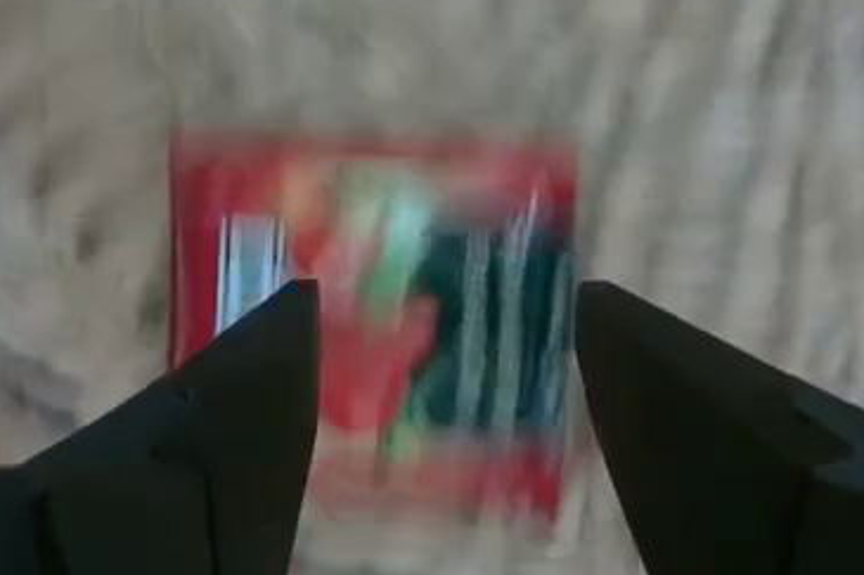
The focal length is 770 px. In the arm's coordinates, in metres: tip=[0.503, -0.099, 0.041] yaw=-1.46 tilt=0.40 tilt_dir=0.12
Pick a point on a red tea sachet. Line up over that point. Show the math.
Red tea sachet: pixel (375, 313)
Where the gripper would land: (441, 286)
Error right in the image ≈ -0.012 m
Error up in the image ≈ -0.005 m
Image right, in the arm's axes = (cos(yaw), sin(yaw)) = (cos(-1.46), sin(-1.46)) = (0.111, -0.994)
Image up, in the arm's axes = (-sin(yaw), cos(yaw)) = (0.994, 0.111)
Move = error right × image right + error up × image up = -0.012 × (0.111, -0.994) + (-0.005) × (0.994, 0.111) = (-0.006, 0.011) m
New position = tip + move = (0.503, -0.099) + (-0.006, 0.011) = (0.497, -0.088) m
Distance to move = √((-0.006)² + 0.011²) = 0.013 m
Lined up before the move (within 0.02 m)? 0.013 < 0.02, so yes
